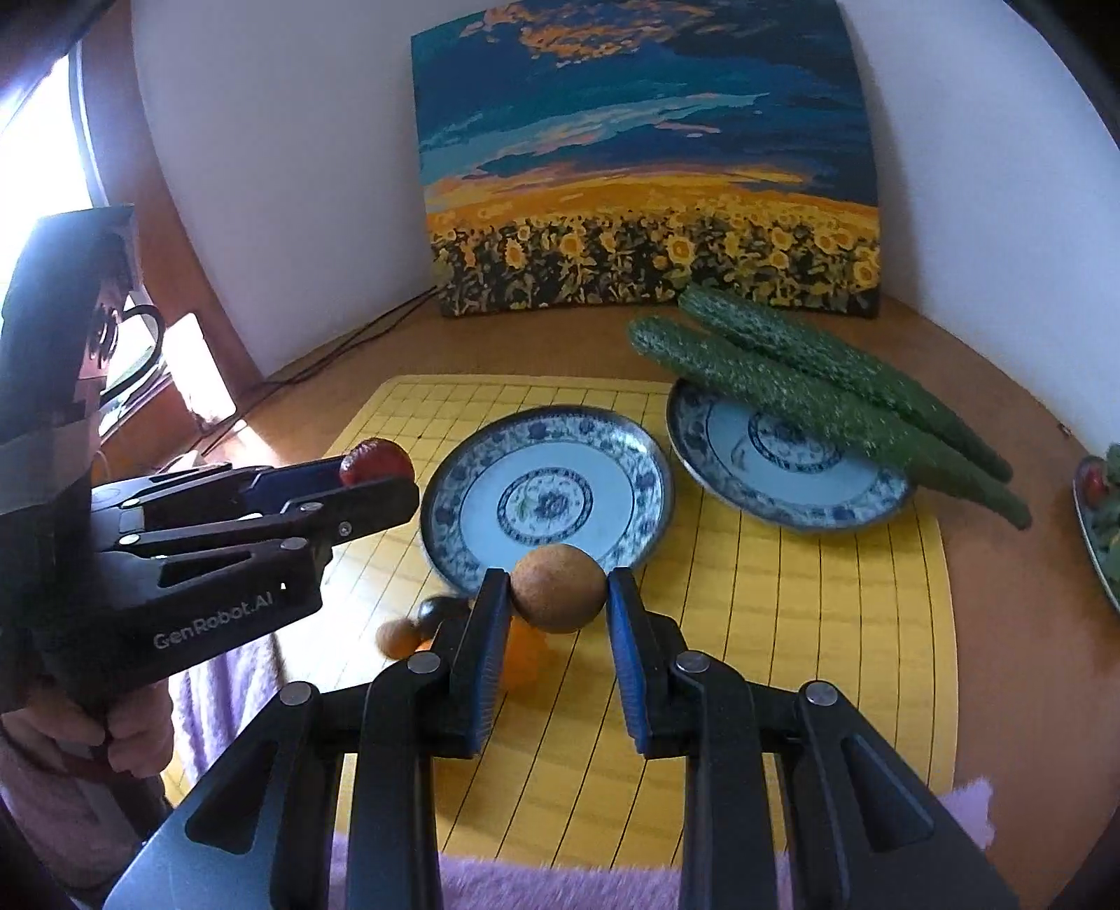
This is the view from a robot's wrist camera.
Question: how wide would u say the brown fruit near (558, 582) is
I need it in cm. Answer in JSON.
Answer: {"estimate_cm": 2.4}

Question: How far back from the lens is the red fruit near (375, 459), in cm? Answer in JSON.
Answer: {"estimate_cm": 15.3}

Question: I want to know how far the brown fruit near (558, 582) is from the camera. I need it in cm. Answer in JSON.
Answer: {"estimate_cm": 10.6}

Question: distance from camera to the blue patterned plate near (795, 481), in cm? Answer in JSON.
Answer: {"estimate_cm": 22.6}

